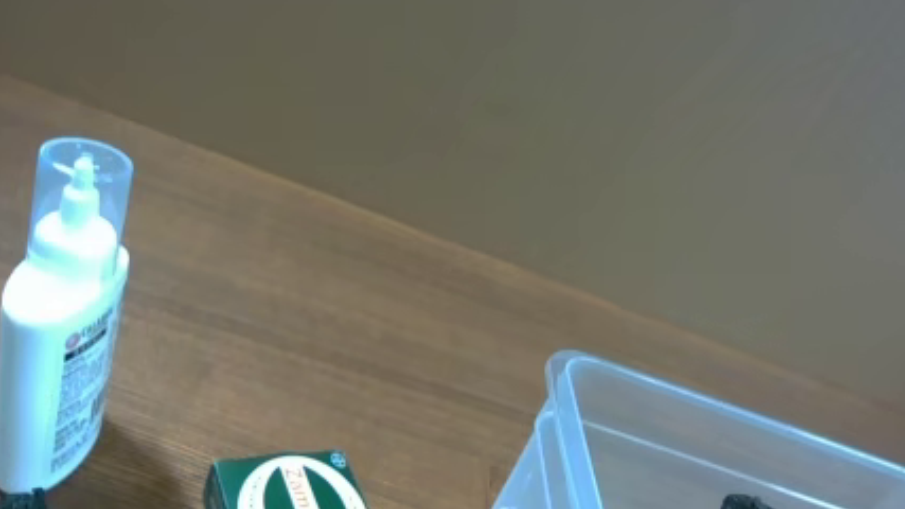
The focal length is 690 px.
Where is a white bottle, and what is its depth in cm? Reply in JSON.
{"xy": [66, 285], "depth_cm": 23.0}
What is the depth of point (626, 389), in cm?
30.1
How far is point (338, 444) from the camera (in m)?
0.358
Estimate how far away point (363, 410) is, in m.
0.389
